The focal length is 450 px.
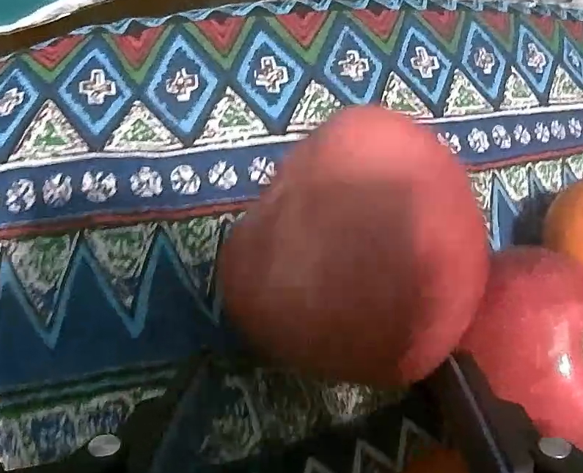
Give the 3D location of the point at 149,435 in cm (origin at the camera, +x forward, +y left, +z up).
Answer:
(7.9, 2.8, -3.9)

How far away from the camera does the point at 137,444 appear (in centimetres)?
7.6

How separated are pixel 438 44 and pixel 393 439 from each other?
17.4 centimetres

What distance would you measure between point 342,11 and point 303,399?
0.532 ft

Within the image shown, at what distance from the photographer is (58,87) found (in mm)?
144

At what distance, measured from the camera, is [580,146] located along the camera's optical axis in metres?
0.201

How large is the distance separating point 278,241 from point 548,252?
8.9 centimetres

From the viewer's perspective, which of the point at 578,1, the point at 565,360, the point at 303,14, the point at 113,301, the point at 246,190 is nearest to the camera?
the point at 565,360

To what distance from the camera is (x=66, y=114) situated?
0.143 meters

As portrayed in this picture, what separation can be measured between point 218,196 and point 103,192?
40 millimetres

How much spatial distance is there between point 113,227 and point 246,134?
60 mm

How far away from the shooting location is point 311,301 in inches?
3.40

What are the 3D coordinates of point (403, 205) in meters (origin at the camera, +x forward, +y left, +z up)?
(0.087, -0.022, 0.006)

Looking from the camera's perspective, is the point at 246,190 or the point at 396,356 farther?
the point at 246,190

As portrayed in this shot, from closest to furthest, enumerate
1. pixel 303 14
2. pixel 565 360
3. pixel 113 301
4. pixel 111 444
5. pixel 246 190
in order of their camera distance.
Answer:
pixel 111 444, pixel 565 360, pixel 113 301, pixel 246 190, pixel 303 14

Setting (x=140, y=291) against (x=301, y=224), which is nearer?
(x=301, y=224)

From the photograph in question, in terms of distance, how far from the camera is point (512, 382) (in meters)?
0.099

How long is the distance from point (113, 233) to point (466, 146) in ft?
0.489

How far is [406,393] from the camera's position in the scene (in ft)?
0.473

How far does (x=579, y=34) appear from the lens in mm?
217

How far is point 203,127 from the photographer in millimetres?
162

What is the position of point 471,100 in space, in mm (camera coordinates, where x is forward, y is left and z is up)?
(192, -83, 64)

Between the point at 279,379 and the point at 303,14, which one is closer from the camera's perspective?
the point at 279,379
